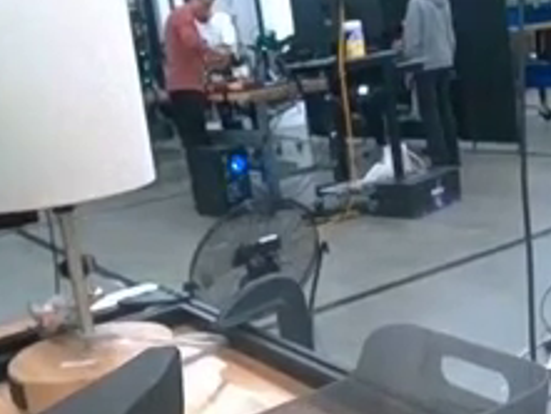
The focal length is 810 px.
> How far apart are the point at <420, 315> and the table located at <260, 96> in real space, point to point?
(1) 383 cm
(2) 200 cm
(2)
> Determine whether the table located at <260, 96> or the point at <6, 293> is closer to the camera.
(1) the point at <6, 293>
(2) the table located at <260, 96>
(1)
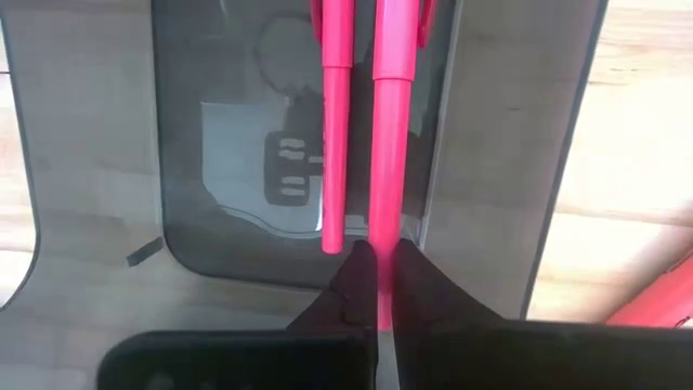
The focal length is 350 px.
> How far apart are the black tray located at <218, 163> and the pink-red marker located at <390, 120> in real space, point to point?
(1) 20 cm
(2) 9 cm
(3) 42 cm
(2)
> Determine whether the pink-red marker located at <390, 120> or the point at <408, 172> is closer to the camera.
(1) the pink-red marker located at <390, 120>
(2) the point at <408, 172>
(1)
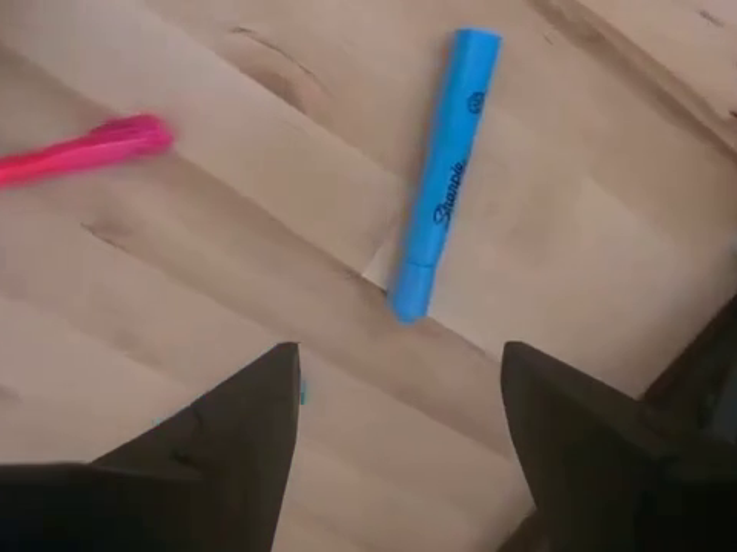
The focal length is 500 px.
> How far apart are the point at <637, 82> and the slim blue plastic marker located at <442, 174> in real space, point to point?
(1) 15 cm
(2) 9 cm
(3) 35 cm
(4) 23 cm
(2)
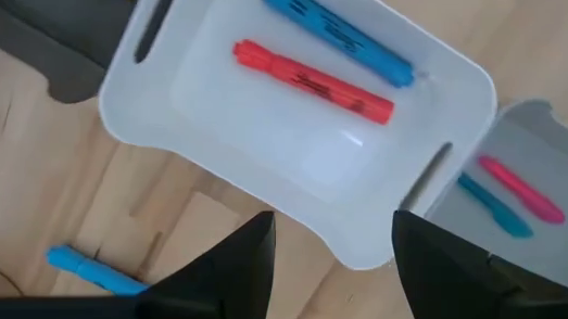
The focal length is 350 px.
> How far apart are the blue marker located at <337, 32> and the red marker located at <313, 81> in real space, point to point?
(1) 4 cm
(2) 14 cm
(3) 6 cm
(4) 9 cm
(1)
